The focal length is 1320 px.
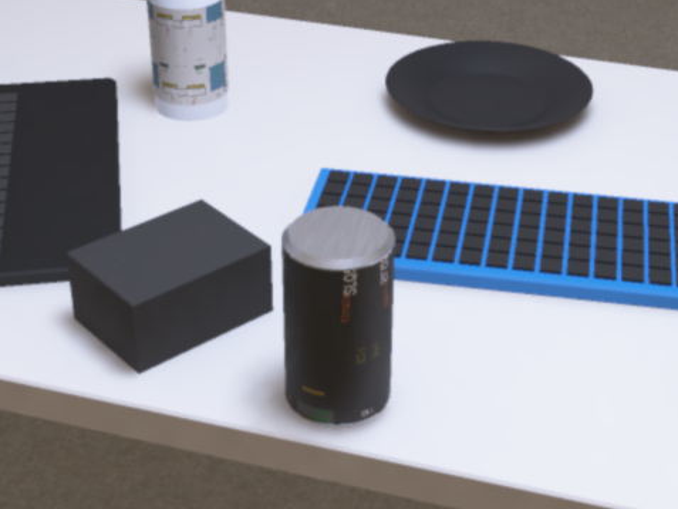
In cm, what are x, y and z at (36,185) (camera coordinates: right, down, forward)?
(-23.4, -5.3, 102.9)

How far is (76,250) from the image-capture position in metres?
0.87

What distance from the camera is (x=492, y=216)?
98.7cm

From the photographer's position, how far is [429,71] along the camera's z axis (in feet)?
3.97

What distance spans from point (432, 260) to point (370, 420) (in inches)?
6.44

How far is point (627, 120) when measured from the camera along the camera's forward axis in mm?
1151

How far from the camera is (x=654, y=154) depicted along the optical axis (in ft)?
3.61

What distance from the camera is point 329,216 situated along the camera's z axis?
0.78 meters

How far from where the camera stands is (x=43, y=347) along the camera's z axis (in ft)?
2.87

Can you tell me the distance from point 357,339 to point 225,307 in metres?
0.14

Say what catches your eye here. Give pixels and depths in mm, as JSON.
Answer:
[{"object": "box", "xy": [169, 283], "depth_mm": 841}, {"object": "bottle", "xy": [186, 23], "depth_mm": 1097}, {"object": "can", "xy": [337, 314], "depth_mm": 757}]

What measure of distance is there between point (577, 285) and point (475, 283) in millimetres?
71

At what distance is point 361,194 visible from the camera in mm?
1009

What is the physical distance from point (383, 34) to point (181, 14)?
0.899ft

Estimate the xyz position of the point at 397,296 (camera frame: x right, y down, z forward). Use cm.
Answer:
(4.1, 2.9, 92.4)
